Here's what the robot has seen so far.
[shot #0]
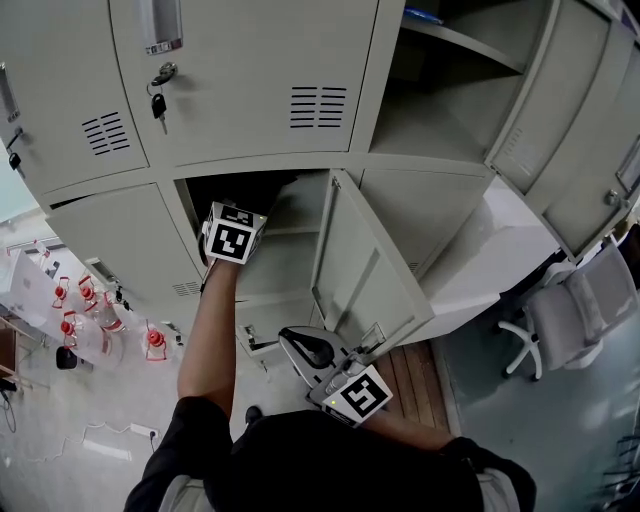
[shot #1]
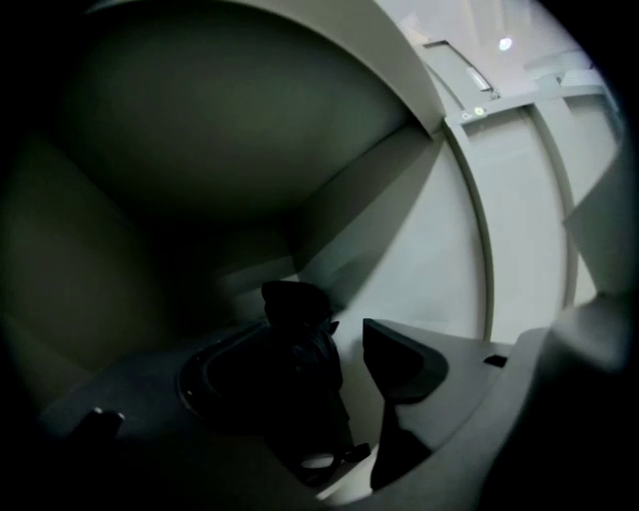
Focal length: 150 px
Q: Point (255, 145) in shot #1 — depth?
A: 8.4 centimeters
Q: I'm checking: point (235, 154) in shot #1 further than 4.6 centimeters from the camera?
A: yep
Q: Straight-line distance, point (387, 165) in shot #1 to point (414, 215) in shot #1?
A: 6.5 centimeters
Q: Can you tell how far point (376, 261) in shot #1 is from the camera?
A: 20.9 centimeters
